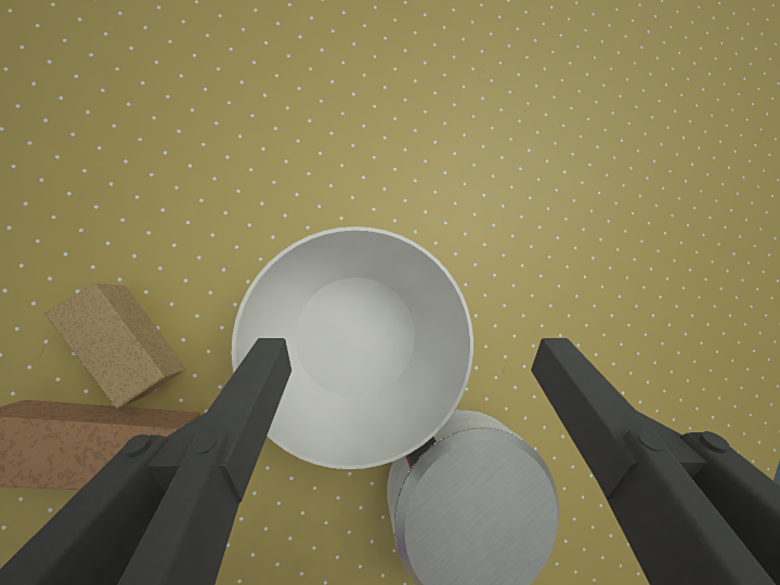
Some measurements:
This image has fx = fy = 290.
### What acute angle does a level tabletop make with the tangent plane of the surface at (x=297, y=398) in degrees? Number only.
57

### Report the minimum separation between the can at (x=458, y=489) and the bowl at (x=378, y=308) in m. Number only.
0.012

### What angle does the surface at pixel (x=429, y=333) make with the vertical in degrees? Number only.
36

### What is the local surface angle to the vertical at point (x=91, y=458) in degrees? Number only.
90

